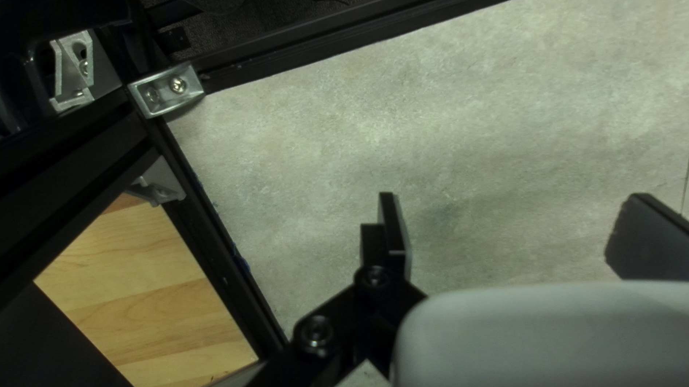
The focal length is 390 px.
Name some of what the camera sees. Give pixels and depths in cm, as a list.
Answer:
- metal bracket (168, 90): 21.5 cm

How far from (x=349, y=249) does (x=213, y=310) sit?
12.5cm

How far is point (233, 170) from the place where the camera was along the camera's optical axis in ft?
0.811

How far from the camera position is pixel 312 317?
0.099m

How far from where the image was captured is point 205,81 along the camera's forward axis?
22.1cm

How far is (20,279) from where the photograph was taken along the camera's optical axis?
125 mm

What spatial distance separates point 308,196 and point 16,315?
0.241 meters

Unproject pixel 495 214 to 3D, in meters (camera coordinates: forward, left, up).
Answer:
(0.268, -0.104, -0.015)

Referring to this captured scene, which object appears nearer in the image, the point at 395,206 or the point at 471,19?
the point at 395,206

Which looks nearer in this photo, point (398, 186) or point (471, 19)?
point (471, 19)

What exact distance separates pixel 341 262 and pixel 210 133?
0.128 meters

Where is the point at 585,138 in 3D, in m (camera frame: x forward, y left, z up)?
(0.241, -0.150, 0.034)

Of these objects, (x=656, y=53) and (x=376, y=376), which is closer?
(x=656, y=53)

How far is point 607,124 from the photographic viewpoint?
23.6cm

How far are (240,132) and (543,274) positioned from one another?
0.802 feet

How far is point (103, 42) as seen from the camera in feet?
0.633

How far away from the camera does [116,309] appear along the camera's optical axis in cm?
30.8

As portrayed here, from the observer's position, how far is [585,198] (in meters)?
0.263
